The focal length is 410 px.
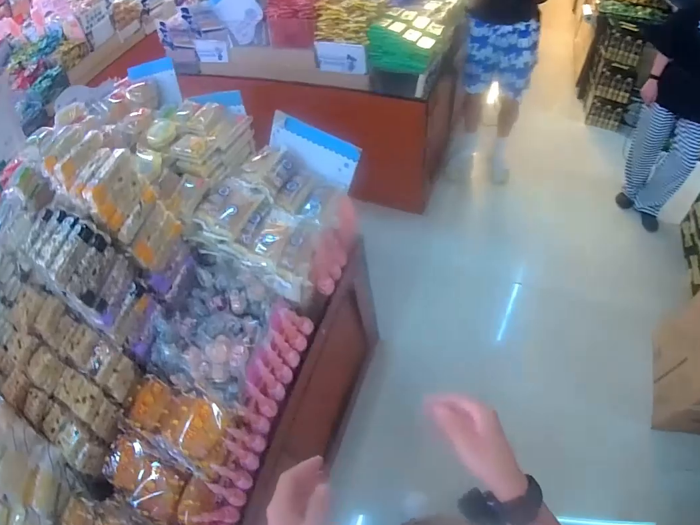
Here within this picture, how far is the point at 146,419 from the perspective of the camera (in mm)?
717

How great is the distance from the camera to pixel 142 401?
0.744 metres

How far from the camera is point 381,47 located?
4.872 feet

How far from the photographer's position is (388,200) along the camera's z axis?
2160 mm

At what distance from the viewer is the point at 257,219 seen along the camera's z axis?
3.016 feet

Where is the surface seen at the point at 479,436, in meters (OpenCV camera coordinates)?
(0.123, 0.181, 0.377)

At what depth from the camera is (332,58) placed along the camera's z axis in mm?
1546

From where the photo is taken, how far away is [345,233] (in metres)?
1.076

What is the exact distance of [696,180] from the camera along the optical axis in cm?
241.0

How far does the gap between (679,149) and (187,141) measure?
2.195 metres

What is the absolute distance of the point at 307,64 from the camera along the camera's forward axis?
1640 millimetres

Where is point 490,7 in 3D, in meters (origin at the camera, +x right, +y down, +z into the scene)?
(0.594, -1.204, 1.566)

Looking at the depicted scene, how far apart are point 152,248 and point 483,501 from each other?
748 millimetres

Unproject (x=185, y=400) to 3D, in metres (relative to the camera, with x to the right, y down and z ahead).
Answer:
(-0.341, 0.270, 0.741)

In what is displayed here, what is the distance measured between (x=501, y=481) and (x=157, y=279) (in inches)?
29.66

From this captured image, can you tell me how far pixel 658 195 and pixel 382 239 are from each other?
5.550ft
